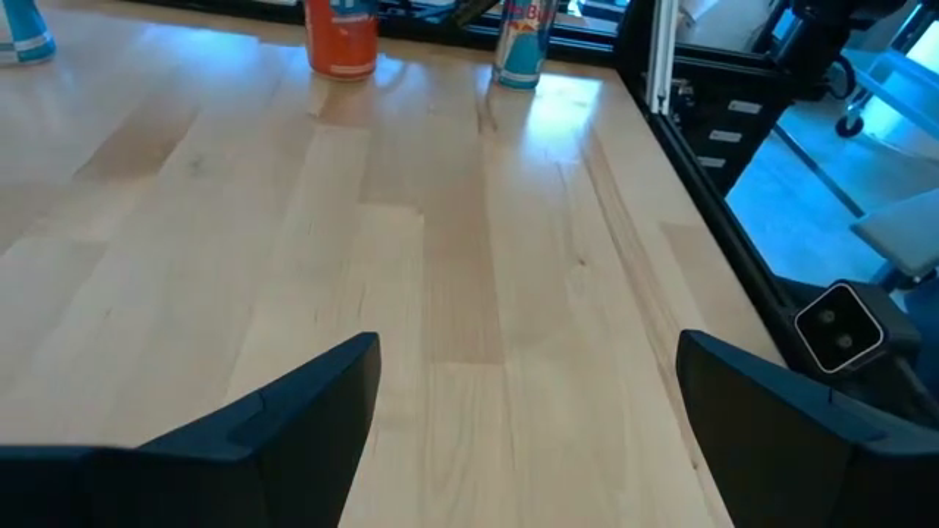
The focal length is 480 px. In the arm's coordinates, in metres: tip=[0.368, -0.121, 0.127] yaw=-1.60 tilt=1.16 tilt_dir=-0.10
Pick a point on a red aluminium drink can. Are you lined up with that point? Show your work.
Red aluminium drink can: pixel (327, 41)
Spot straight below the gripper: below the picture
Gap right in the picture ≈ -0.136 m
Gap up in the picture ≈ 0.396 m
Picture right, in the arm's axes = (cos(yaw), sin(yaw)) = (cos(-1.60), sin(-1.60)) = (-0.029, -1.000)
Picture up, in the arm's axes = (-sin(yaw), cos(yaw)) = (1.000, -0.029)
Move = gap right · picture right + gap up · picture up = -0.136 · (-0.029, -1.000) + 0.396 · (1.000, -0.029) = (0.400, 0.125) m
New position = tip + move = (0.368, -0.121) + (0.400, 0.125) = (0.768, 0.004) m
Distance to move = √(0.400² + 0.125²) = 0.419 m
Lined up (within 0.02 m)? 0.419 ≥ 0.02, so no
